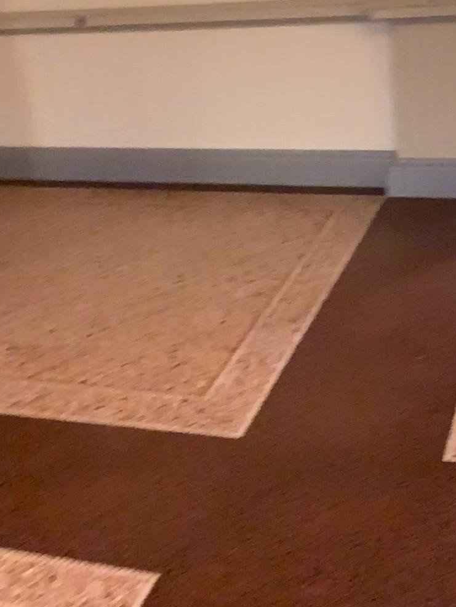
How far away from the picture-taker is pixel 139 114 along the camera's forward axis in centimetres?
484

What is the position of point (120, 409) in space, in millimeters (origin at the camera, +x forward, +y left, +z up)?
(2995, 320, -314)

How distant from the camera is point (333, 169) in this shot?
457cm

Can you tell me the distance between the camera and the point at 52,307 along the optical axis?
12.2 feet

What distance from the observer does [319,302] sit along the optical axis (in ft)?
11.5

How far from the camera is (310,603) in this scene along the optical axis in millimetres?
2161

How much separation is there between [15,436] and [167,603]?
34.8 inches

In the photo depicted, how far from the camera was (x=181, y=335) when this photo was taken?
341 cm

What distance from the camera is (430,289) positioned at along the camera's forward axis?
352cm

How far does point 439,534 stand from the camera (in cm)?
232

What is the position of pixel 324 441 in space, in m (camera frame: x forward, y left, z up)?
(2.72, -0.26, -0.37)

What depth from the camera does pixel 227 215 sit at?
4.44m

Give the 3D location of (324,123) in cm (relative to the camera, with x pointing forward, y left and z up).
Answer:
(452, -45, 84)
